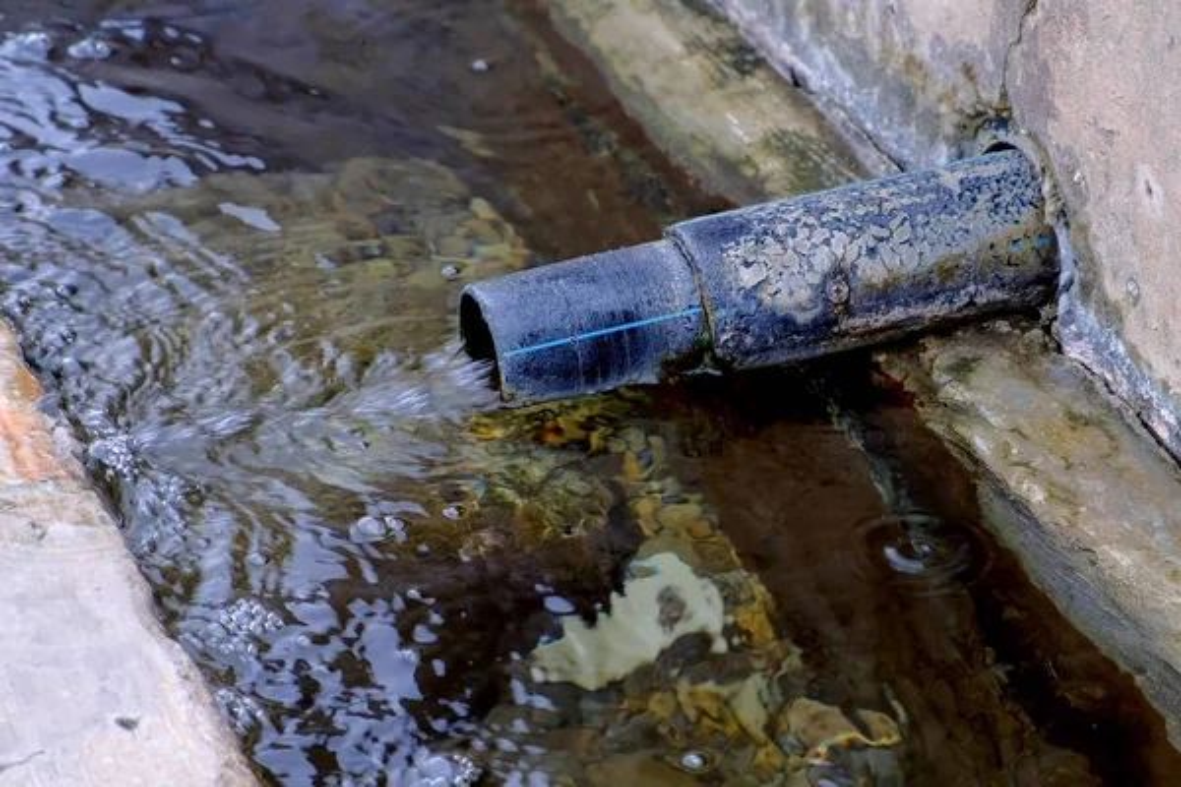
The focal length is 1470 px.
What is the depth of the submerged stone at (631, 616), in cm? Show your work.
Edge pixels: (531, 656), (723, 599)
Real size: about 37.5 cm
Size in pixels = sqrt((723 - 531)^2 + (656 - 599)^2) = 200 px
Distance = focal length * real size / size in pixels = 1470 * 37.5 / 200 = 275.6 cm
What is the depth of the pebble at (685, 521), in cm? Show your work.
Edge pixels: (657, 511), (713, 530)
Real size: about 12.0 cm
Size in pixels = sqrt((713 - 657)^2 + (530 - 511)^2) = 59 px
Distance = focal length * real size / size in pixels = 1470 * 12.0 / 59 = 299.0 cm
